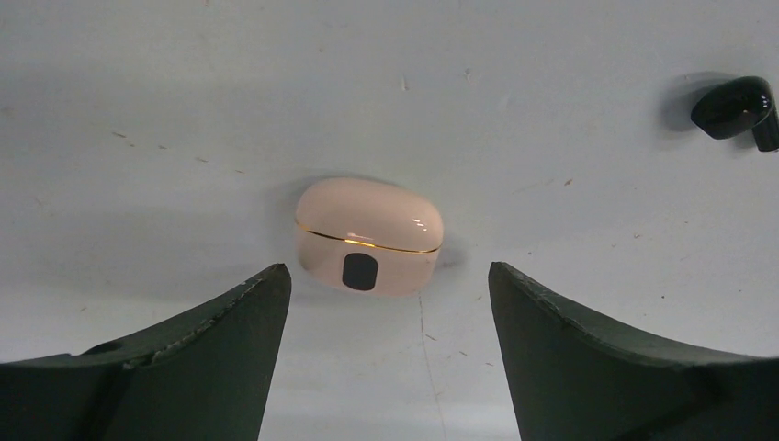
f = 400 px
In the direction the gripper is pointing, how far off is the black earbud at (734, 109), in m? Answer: 0.014
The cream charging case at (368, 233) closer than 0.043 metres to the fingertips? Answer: yes
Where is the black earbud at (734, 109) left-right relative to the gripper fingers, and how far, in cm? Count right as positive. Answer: 9.9
